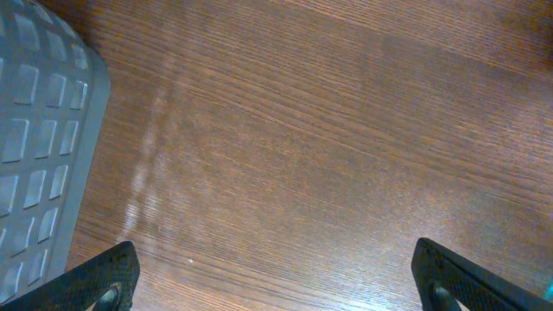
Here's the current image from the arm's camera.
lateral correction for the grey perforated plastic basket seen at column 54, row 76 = left
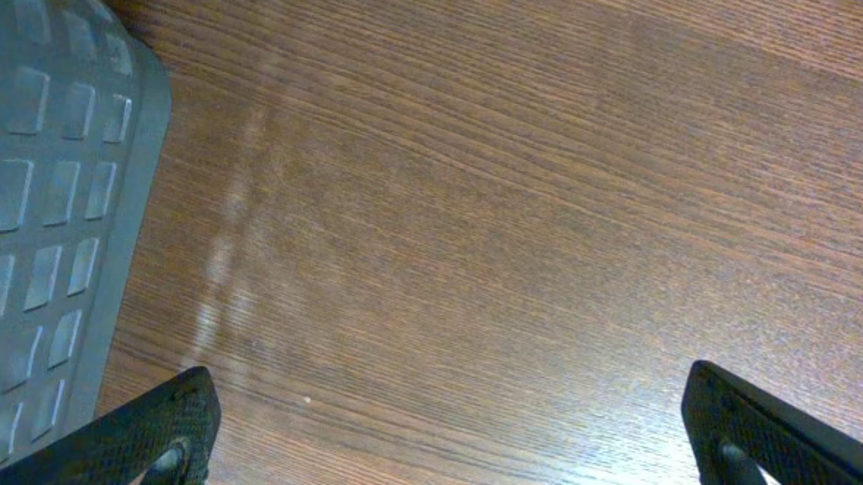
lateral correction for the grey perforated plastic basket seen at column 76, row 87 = left
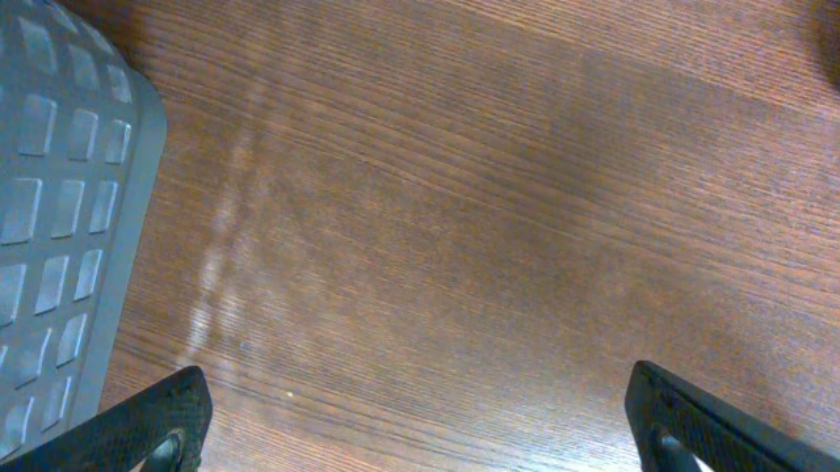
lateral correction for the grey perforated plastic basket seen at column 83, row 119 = left
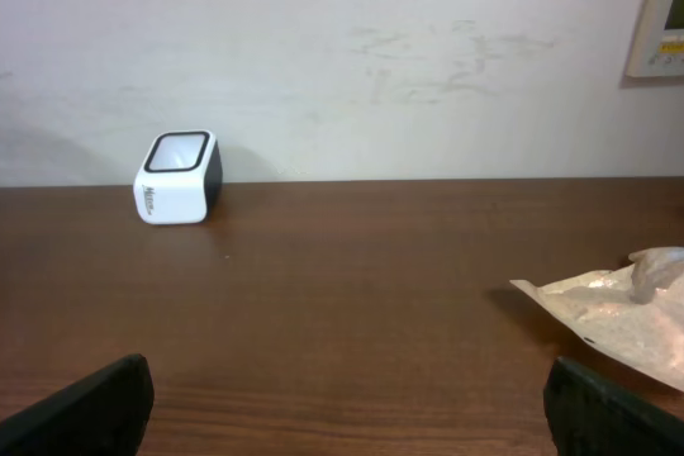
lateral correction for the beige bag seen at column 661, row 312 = right
